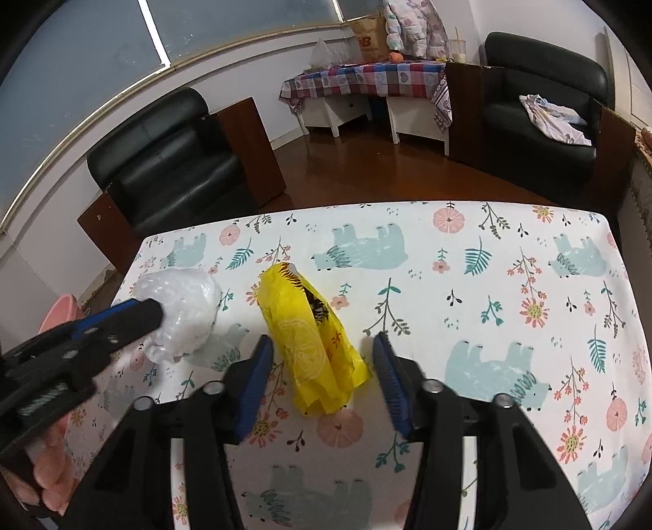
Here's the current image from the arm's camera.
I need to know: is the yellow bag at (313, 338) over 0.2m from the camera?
No

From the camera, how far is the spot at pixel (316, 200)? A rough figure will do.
The spot at pixel (316, 200) has a depth from the camera of 1.13m.

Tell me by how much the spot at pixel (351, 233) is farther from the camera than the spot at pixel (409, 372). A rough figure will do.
Relative to the camera, the spot at pixel (351, 233) is deeper than the spot at pixel (409, 372) by 0.09m.

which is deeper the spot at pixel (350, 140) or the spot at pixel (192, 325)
Measured from the camera, the farther of the spot at pixel (350, 140) and the spot at pixel (192, 325) is the spot at pixel (350, 140).

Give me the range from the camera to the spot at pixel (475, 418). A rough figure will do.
Looking through the camera, the spot at pixel (475, 418) is about 0.06m away.

